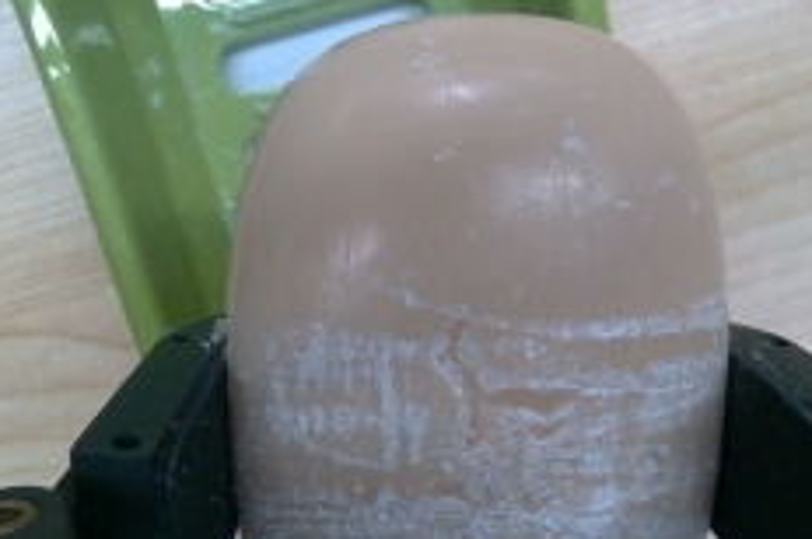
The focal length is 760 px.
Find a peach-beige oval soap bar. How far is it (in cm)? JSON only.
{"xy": [477, 306], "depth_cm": 6.7}
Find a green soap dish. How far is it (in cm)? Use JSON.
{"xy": [173, 26], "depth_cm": 14.5}
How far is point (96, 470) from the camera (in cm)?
6.6
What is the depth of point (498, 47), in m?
0.069
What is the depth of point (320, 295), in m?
0.068
